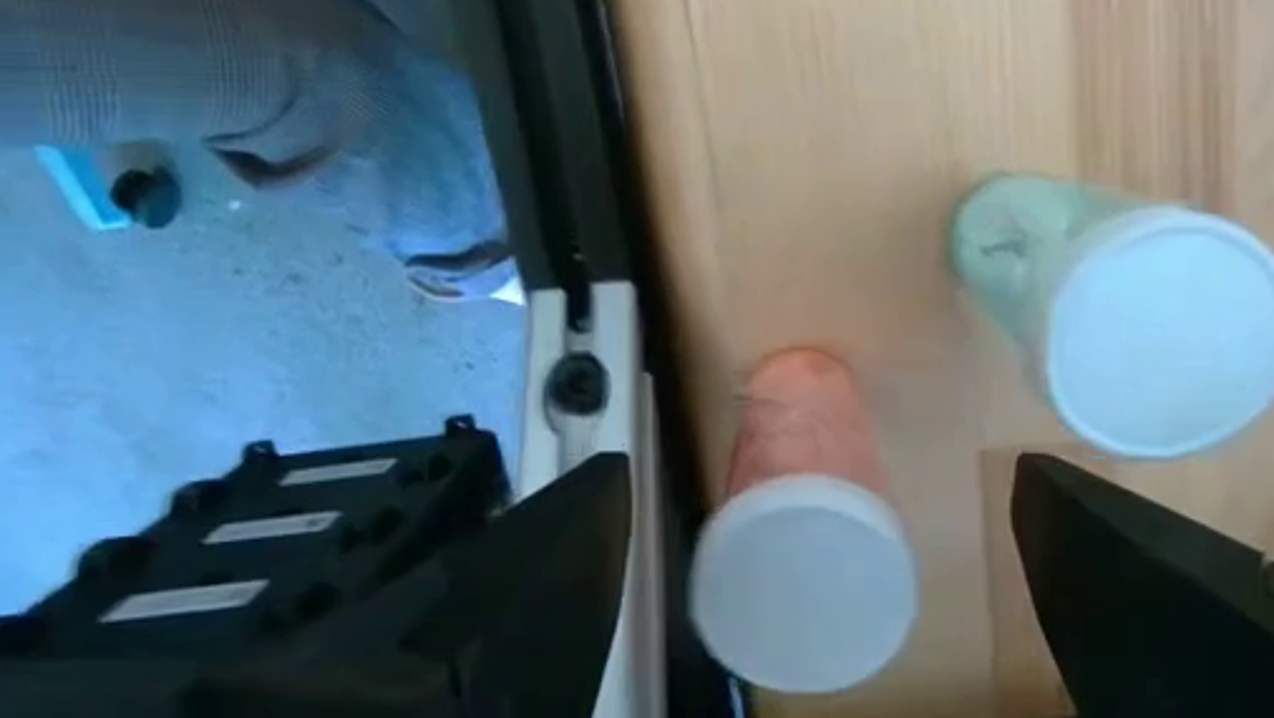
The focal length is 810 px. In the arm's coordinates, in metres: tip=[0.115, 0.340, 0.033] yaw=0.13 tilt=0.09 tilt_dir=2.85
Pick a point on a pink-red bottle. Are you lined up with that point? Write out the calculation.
Pink-red bottle: at (801, 520)
Where the gripper would land: (837, 472)
Offset right in the image ~ -0.004 m
Offset up in the image ~ 0.001 m
Image right, in the arm's axes = (cos(yaw), sin(yaw)) = (cos(0.13), sin(0.13)) = (0.992, 0.130)
Image up, in the arm's axes = (-sin(yaw), cos(yaw)) = (-0.130, 0.992)
Move = offset right * image right + offset up * image up = -0.004 * (0.992, 0.130) + 0.001 * (-0.130, 0.992) = (-0.004, 0.000) m
New position = tip + move = (0.115, 0.340) + (-0.004, 0.000) = (0.111, 0.340) m
Length of the move = sqrt((-0.004)**2 + 0.000**2) = 0.004 m
Lined up (within 0.02 m)? 0.004 < 0.02, so yes
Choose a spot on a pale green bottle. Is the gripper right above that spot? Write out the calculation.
Pale green bottle: at (1129, 306)
Where the gripper would land: (837, 472)
Offset right in the image ~ 0.028 m
Offset up in the image ~ 0.030 m
Image right, in the arm's axes = (cos(yaw), sin(yaw)) = (cos(0.13), sin(0.13)) = (0.992, 0.130)
Image up, in the arm's axes = (-sin(yaw), cos(yaw)) = (-0.130, 0.992)
Move = offset right * image right + offset up * image up = 0.028 * (0.992, 0.130) + 0.030 * (-0.130, 0.992) = (0.024, 0.033) m
New position = tip + move = (0.115, 0.340) + (0.024, 0.033) = (0.139, 0.373) m
Length of the move = sqrt(0.024**2 + 0.033**2) = 0.041 m
Lined up (within 0.02 m)? 0.041 >= 0.02, so no
